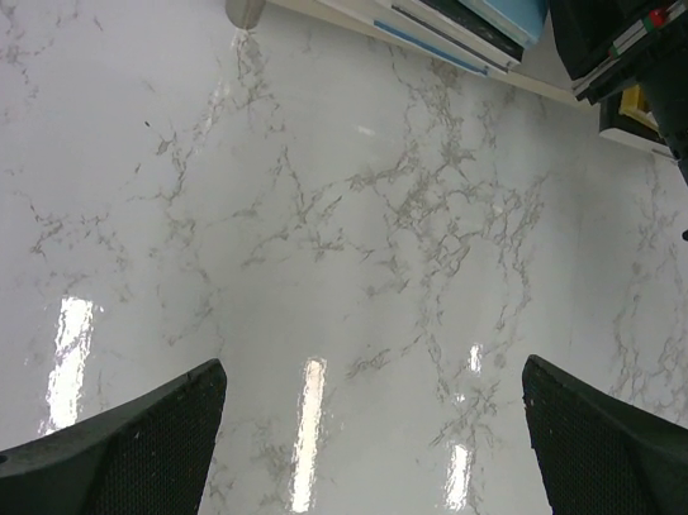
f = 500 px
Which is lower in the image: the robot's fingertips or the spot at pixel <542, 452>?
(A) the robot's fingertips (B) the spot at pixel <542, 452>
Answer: B
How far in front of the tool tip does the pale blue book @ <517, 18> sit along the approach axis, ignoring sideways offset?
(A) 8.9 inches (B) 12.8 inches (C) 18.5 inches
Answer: A
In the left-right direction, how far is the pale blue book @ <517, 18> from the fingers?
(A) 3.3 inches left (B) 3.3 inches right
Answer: B
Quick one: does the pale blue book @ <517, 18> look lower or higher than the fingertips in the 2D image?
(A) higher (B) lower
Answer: A
